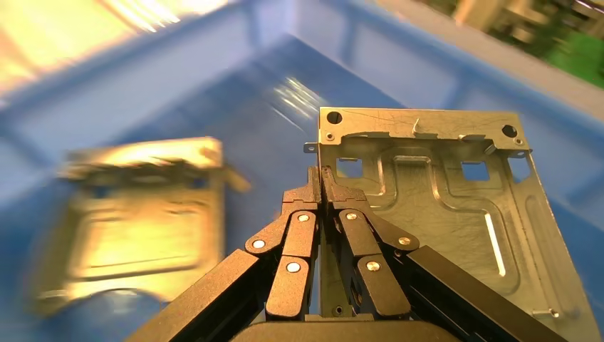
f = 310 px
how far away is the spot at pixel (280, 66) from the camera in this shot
That's 32.6 centimeters.
